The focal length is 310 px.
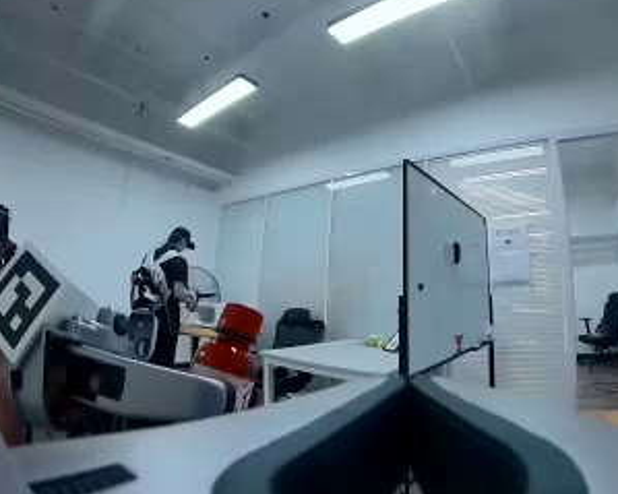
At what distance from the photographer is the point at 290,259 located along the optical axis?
11.853ft

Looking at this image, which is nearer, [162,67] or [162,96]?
[162,67]

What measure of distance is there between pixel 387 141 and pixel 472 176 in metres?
1.004

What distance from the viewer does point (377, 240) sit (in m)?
2.860

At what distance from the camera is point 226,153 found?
16.159 ft

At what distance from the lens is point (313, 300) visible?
328.1 cm

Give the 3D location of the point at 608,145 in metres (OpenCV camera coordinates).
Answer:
(2.402, -0.849, 1.700)

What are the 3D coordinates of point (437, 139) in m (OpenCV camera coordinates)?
(1.129, -0.997, 2.582)

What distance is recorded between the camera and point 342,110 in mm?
3500

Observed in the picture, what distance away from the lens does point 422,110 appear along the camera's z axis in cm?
273.9

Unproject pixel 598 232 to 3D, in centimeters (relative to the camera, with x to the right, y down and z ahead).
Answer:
(442.6, -17.3, 347.5)

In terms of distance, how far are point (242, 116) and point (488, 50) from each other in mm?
3420

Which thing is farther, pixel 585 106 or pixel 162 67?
pixel 162 67

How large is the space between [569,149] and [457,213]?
4.704 ft

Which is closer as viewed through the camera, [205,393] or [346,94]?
[205,393]

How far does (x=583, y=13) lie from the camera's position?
1609mm

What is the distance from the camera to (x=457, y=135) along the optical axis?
2.443 meters

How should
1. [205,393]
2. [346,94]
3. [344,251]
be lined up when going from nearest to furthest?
[205,393] < [344,251] < [346,94]

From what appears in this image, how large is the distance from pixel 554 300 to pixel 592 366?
303.4 centimetres

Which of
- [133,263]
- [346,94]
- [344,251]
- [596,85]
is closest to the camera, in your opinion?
[596,85]

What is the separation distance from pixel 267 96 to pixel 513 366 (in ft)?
13.224

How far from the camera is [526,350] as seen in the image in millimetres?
1834

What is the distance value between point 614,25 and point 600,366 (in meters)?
4.464
